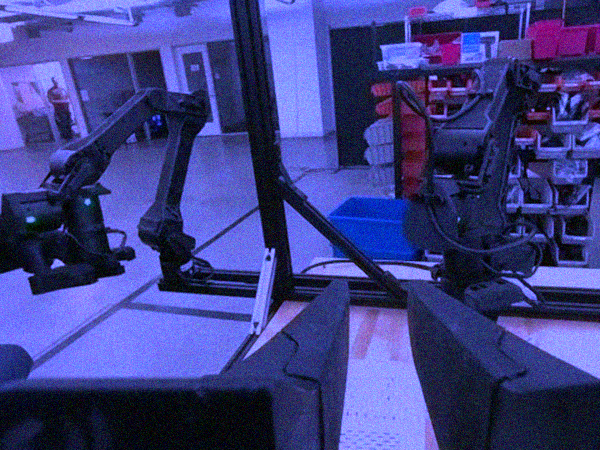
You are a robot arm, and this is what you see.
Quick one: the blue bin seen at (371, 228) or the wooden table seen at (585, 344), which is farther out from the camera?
The blue bin lies farther out.
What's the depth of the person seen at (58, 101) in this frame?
The depth is 5.38 m.
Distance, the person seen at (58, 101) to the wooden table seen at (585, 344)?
It comes to 6.19 m.
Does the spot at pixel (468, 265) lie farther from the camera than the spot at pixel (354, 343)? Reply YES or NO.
NO.
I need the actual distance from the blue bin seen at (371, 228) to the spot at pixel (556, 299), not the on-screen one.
roughly 1.67 m
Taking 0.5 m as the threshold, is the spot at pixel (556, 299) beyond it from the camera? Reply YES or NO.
YES.
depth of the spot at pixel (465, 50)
2.08 m or so.
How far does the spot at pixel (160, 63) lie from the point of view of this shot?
5.32 m.
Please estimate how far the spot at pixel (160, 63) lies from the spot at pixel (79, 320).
About 3.96 m, straight-line.
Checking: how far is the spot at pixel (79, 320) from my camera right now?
Close to 2.38 m.
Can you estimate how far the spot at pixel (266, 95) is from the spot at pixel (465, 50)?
It comes to 1.84 m.
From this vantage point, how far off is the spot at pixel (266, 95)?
The spot at pixel (266, 95) sits about 0.66 m away.
